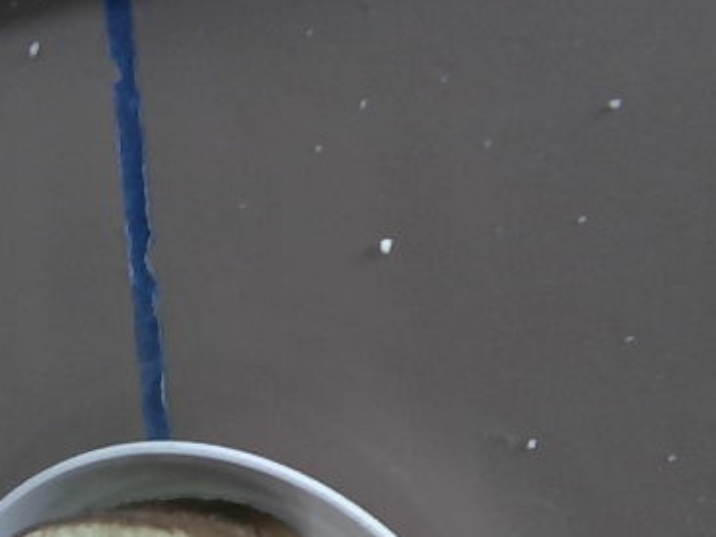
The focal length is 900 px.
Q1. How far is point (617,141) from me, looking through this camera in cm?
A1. 24.2 centimetres or so.

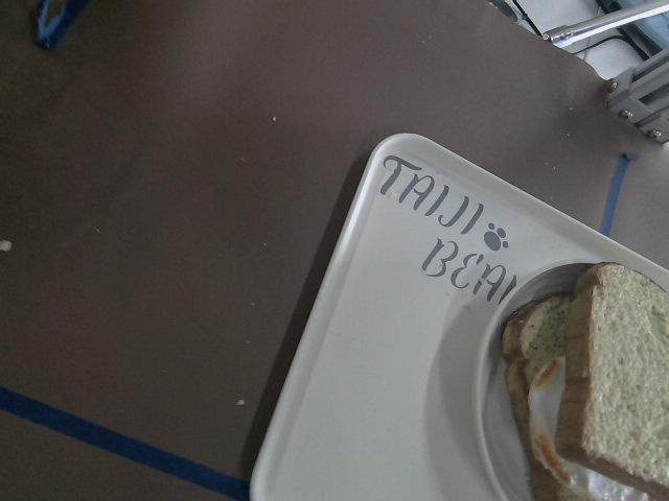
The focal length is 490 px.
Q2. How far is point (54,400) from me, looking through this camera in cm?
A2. 27.0 centimetres or so.

